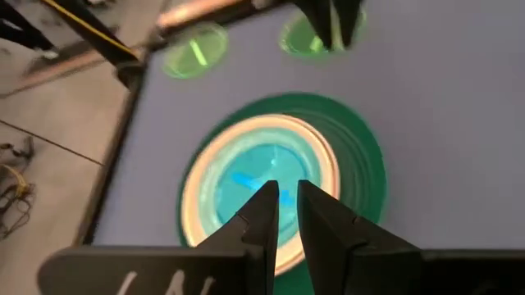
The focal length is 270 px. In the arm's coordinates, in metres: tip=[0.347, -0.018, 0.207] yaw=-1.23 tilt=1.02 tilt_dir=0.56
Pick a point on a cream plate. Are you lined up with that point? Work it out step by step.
Cream plate: pixel (199, 194)
Spot straight below the gripper: (343, 284)
Gap right in the picture ≈ -0.156 m
Gap up in the picture ≈ 0.106 m
Picture right, in the arm's axes = (cos(yaw), sin(yaw)) = (cos(-1.23), sin(-1.23)) = (0.334, -0.942)
Picture up, in the arm's axes = (-sin(yaw), cos(yaw)) = (0.942, 0.334)
Move = gap right × picture right + gap up × picture up = -0.156 × (0.334, -0.942) + 0.106 × (0.942, 0.334) = (0.048, 0.182) m
New position = tip + move = (0.347, -0.018) + (0.048, 0.182) = (0.395, 0.164) m
Distance to move = √(0.048² + 0.182²) = 0.188 m
Lined up (within 0.02 m)? 0.188 ≥ 0.02, so no
